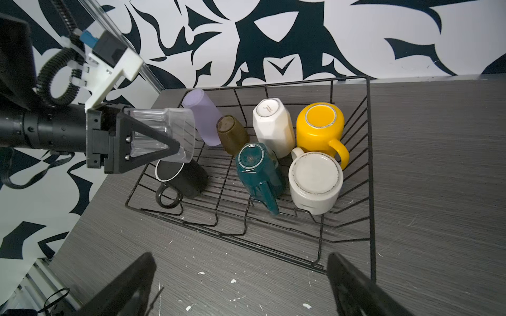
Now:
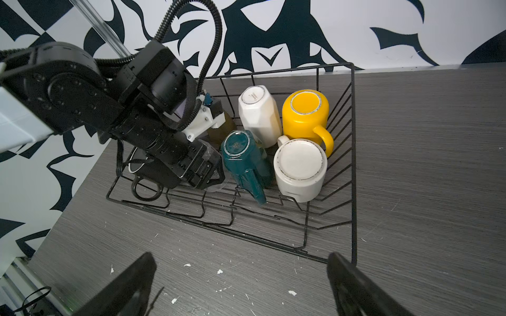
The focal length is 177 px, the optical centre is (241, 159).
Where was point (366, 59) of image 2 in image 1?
[380, 69]
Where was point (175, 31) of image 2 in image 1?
[190, 42]
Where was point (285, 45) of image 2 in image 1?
[297, 55]
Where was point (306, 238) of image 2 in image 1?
[320, 251]
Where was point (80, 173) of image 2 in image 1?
[97, 178]
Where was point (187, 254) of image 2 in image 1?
[201, 262]
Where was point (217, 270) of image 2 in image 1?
[231, 279]
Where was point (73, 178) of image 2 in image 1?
[91, 183]
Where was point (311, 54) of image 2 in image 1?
[324, 63]
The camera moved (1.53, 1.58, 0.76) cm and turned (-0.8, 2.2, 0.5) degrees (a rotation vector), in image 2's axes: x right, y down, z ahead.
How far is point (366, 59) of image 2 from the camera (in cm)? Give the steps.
Same point in image 1: (380, 69)
Lens distortion: small, but non-square pixels can throw off triangulation
Depth ≈ 46.4 cm
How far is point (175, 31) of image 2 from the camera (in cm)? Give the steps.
Same point in image 1: (190, 42)
Lens distortion: small, but non-square pixels can throw off triangulation
Depth ≈ 58.4 cm
